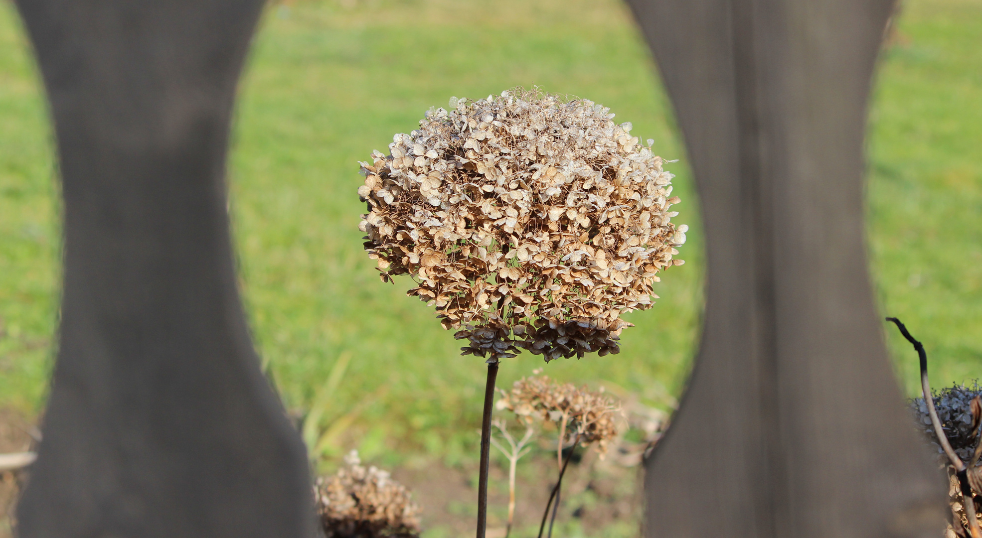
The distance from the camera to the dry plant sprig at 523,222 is 54.7 centimetres.
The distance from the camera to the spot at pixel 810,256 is 43.2 centimetres.
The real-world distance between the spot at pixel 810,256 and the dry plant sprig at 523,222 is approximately 16.7 centimetres.
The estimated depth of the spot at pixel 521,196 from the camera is 53.4 centimetres.
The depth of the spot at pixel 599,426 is 68.4 centimetres.
